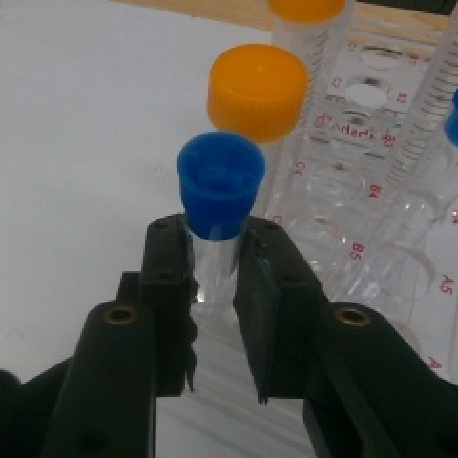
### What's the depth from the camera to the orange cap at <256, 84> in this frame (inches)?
Approximately 3.4in

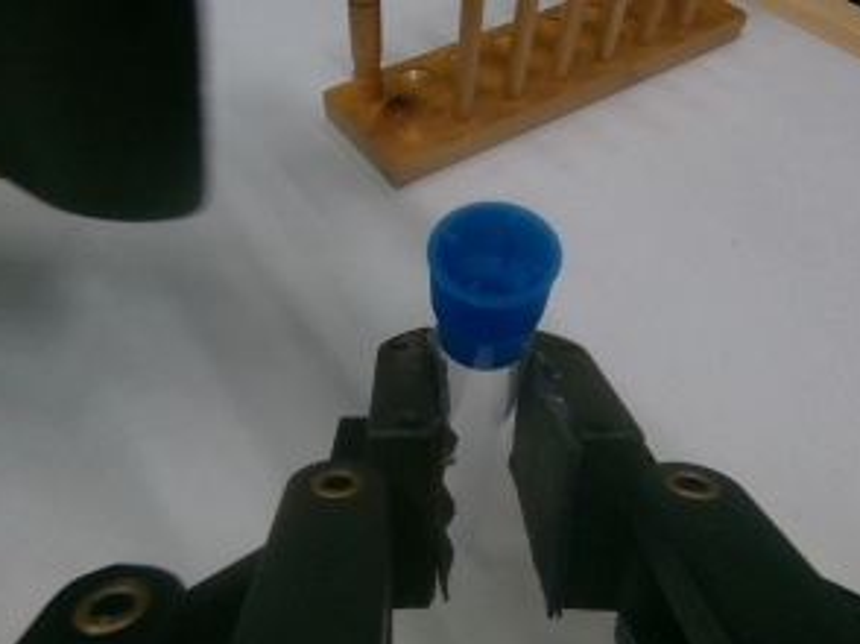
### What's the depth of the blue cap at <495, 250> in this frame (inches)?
Approximately 2.9in

